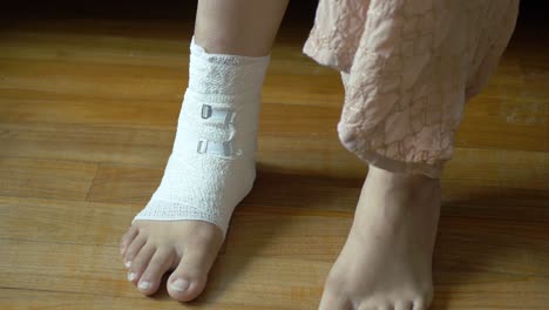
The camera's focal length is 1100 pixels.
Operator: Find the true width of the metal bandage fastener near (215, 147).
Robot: 1.3 cm
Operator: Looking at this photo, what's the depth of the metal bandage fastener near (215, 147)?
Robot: 108.8 cm
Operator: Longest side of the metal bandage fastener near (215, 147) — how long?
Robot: 3.6 cm
